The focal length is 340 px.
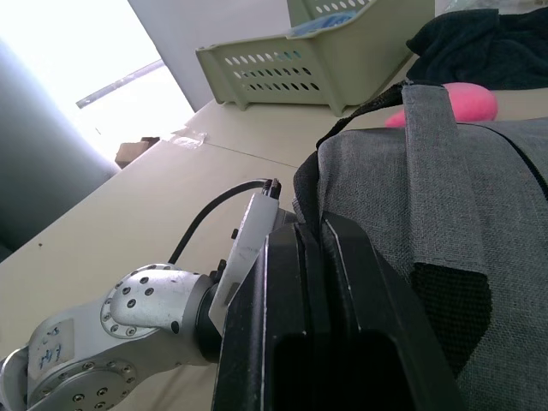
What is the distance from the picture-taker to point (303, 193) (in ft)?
0.374

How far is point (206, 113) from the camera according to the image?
0.661 metres

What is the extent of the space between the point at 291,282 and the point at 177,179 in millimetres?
469

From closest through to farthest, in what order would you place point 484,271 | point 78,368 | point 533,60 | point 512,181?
point 484,271 < point 512,181 < point 78,368 < point 533,60

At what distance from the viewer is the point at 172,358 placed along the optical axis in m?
0.206

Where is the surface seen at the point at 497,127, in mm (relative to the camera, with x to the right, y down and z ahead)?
(98, -33, 144)

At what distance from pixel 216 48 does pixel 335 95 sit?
0.715 feet

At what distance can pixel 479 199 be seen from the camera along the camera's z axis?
0.351 feet

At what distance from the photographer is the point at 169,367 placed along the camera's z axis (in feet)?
0.695

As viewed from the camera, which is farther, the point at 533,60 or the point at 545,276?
the point at 533,60

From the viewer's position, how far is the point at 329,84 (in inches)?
17.05

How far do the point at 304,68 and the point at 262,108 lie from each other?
0.448 ft

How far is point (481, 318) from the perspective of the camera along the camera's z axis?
7.5cm

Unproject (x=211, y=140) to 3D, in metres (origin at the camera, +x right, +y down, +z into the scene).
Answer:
(-0.100, -0.104, 0.558)

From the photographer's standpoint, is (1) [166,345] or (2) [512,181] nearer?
(2) [512,181]

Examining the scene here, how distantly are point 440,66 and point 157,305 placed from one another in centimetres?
41.6

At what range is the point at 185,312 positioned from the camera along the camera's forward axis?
194 millimetres

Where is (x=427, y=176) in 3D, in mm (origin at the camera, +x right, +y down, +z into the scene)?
(47, -8, 101)

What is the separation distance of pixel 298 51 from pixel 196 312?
357 mm

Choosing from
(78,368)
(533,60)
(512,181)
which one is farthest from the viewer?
(533,60)

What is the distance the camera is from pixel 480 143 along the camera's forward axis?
126 mm

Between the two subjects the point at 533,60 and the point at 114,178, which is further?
the point at 114,178

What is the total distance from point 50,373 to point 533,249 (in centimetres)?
22.9
